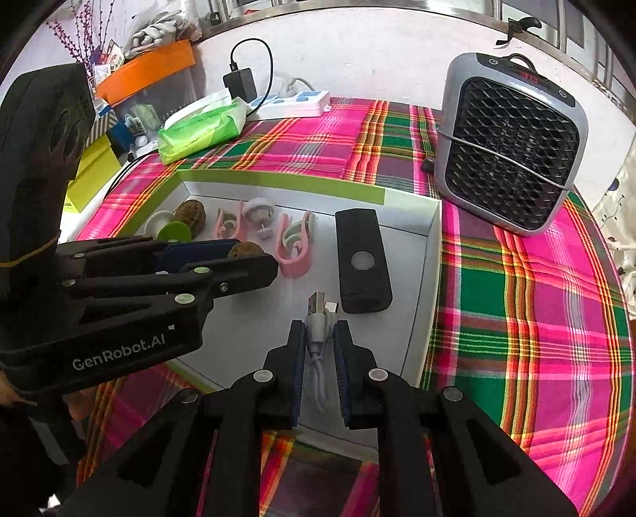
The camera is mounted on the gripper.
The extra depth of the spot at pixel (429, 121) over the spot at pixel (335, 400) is 18.5 centimeters.
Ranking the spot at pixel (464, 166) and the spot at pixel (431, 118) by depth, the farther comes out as the spot at pixel (431, 118).
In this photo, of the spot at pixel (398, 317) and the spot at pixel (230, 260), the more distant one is the spot at pixel (398, 317).
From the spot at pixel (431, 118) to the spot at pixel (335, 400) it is 40.1 centimeters.
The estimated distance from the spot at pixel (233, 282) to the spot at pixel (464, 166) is 17.3 centimeters.
